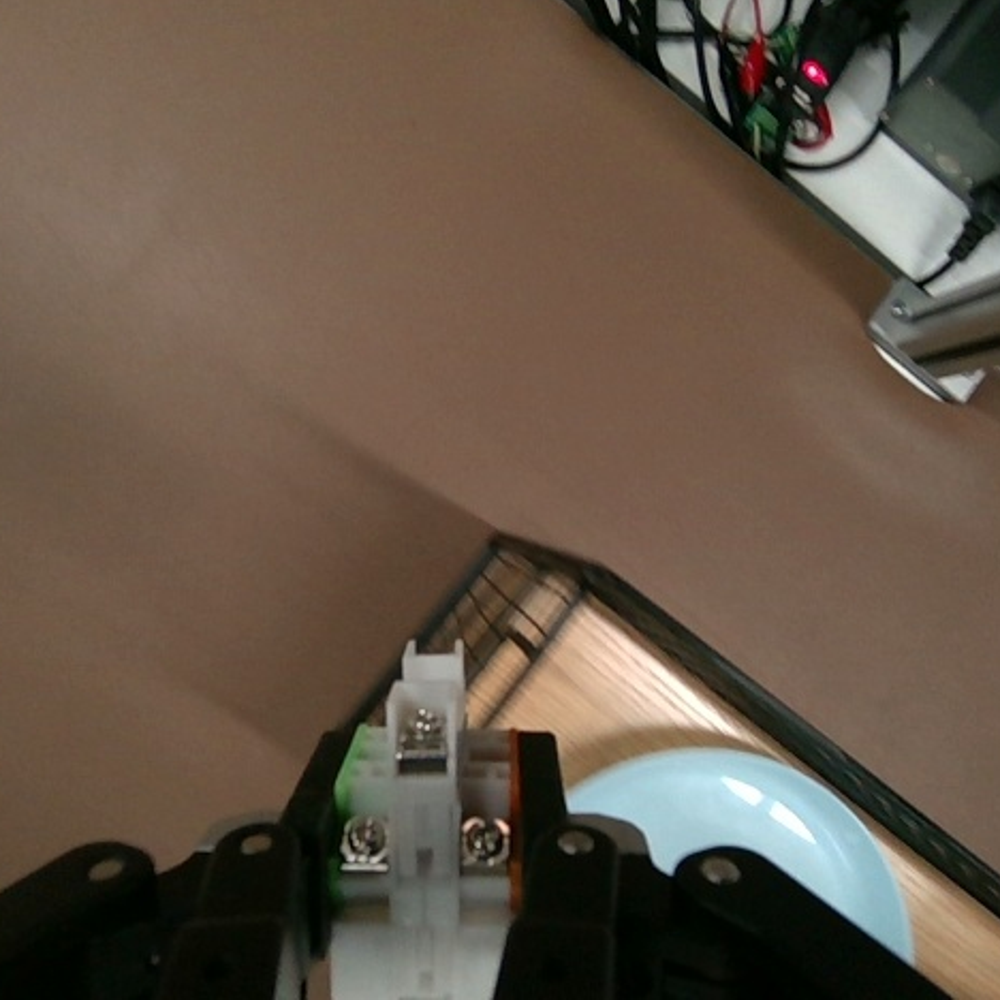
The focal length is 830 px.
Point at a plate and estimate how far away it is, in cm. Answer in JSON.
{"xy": [701, 798], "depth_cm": 34.2}
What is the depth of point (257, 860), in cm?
11.3
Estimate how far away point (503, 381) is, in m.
0.502
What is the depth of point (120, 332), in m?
0.481
